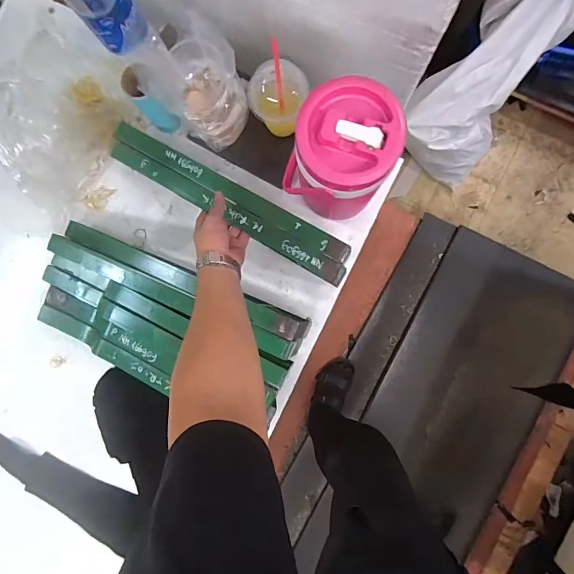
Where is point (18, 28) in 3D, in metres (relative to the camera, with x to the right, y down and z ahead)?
(-0.489, -0.470, 0.686)

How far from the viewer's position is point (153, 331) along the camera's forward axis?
2.131 feet

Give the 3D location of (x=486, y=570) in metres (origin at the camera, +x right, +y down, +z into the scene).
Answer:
(0.685, 0.973, 1.294)

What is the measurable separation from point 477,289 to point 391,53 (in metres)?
0.859

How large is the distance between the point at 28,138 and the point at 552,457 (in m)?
1.704

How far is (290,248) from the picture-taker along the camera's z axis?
0.616 m

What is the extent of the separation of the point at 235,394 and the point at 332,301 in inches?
14.62

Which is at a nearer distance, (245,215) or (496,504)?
(245,215)

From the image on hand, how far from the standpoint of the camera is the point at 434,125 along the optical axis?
1.135 metres

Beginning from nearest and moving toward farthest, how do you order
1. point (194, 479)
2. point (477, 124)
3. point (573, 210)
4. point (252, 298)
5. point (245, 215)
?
point (194, 479) < point (245, 215) < point (252, 298) < point (477, 124) < point (573, 210)

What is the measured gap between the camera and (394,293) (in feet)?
4.339

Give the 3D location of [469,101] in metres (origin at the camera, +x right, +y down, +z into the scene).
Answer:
(0.528, -0.538, 1.092)

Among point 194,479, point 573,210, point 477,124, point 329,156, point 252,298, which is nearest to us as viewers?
point 194,479

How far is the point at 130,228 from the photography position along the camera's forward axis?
0.721 meters

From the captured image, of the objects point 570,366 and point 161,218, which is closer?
point 161,218

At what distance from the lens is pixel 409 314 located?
4.276 feet

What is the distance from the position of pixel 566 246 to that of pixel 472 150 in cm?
57.1

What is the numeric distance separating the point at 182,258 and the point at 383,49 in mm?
513

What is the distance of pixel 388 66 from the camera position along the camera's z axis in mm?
673

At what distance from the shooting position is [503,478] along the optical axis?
1.260 meters

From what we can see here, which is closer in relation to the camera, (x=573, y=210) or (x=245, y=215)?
(x=245, y=215)

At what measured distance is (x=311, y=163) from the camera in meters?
0.461

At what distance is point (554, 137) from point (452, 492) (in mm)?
1321
